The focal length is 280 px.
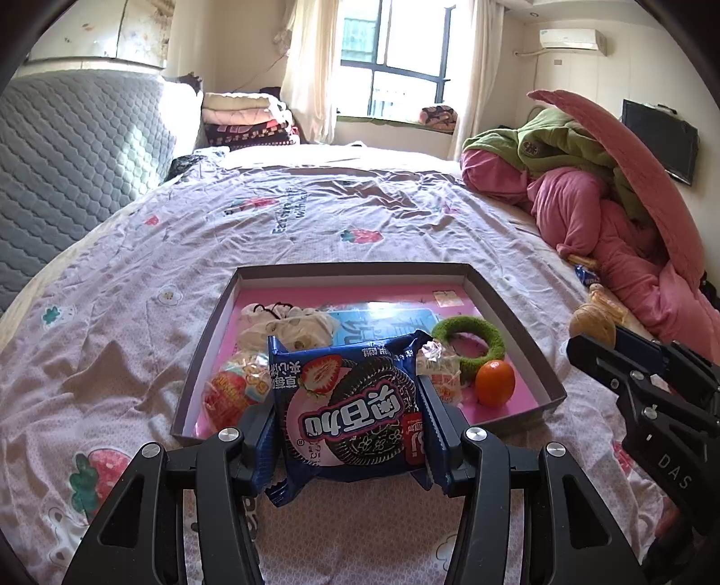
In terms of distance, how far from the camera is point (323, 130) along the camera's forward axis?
6.983ft

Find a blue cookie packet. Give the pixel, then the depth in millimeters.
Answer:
(349, 412), 90 millimeters

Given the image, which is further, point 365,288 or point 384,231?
point 384,231

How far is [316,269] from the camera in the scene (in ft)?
1.088

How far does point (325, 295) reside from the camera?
1.055ft

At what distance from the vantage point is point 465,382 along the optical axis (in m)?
0.217

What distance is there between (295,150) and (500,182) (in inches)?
39.58

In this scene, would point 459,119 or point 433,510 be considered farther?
point 459,119

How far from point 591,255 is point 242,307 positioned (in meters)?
0.714

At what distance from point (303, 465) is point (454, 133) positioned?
10.565 ft

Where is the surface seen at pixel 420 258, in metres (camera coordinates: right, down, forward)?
(0.103, -0.079, 0.426)

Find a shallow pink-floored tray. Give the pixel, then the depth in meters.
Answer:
(463,301), 0.324 meters

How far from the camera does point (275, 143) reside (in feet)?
5.104

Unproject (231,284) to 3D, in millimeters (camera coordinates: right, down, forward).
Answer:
(-142, -28, 296)

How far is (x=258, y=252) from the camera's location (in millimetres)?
402

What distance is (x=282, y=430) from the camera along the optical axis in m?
0.086

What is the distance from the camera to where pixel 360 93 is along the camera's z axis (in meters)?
2.605

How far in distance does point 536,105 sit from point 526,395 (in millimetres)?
3603

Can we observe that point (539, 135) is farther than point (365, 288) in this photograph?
Yes
